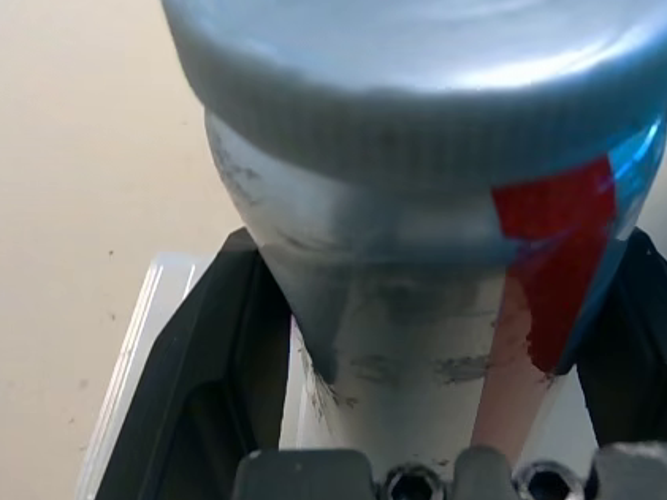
What's the z-distance of the silvery-grey cylindrical bottle at x=395, y=337 from the camera?
[A] 0.245 metres
[B] 0.085 metres
[C] 0.144 metres
[D] 0.417 metres
B
At what distance from the camera does point x=537, y=310 appear?
[A] 0.132 metres
[B] 0.349 metres
[C] 0.081 metres
[D] 0.214 metres
C
Measure the straight-line distance from the silvery-grey cylindrical bottle at x=395, y=337 to point x=436, y=363.
0.008 metres.
Figure out whether point x=247, y=35 or point x=436, y=363 is nearer the camera.
[A] point x=247, y=35
[B] point x=436, y=363
A
Point x=395, y=396 is how far from the camera?
[A] 0.214 metres
[B] 0.099 metres
B
Which object, point x=572, y=163 or point x=311, y=309, has more distance to the camera?
[A] point x=572, y=163
[B] point x=311, y=309
B
Is point x=203, y=306 more than 0.2 metres from where the picture was taken?
[A] Yes
[B] No
B
how far point x=203, y=306 from point x=537, y=310
[A] 0.078 metres
[B] 0.120 metres
[C] 0.051 metres
[D] 0.033 metres
C
